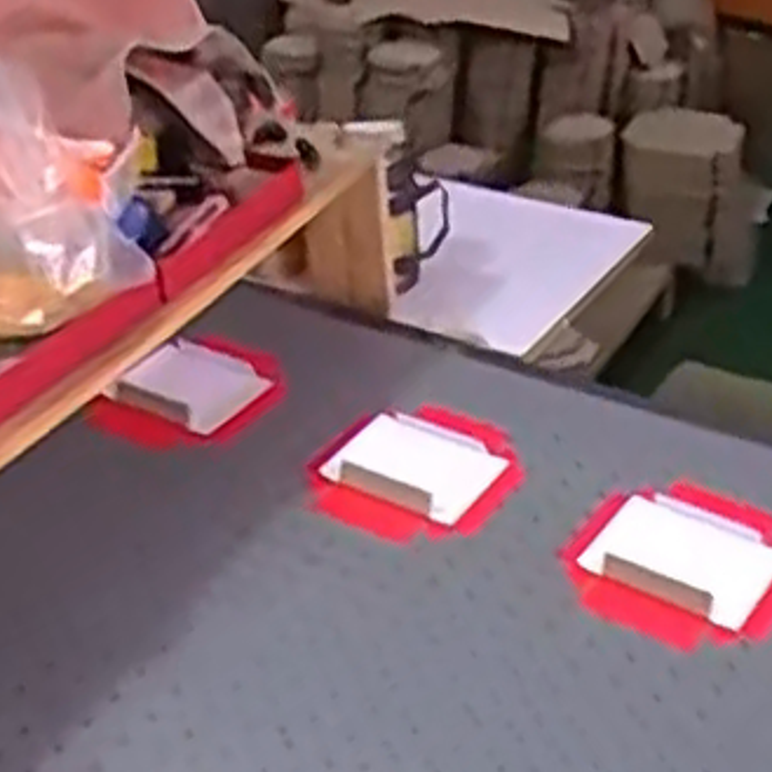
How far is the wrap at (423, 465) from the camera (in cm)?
105.4
